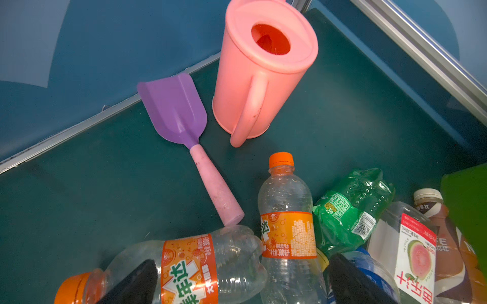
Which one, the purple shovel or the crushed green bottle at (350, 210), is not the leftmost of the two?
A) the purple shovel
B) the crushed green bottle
B
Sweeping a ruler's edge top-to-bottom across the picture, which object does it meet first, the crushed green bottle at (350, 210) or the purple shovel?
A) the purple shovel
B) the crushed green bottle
A
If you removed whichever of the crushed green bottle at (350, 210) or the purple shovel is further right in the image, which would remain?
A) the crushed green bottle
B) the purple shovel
B
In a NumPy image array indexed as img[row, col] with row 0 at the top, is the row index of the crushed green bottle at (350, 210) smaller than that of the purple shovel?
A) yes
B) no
B
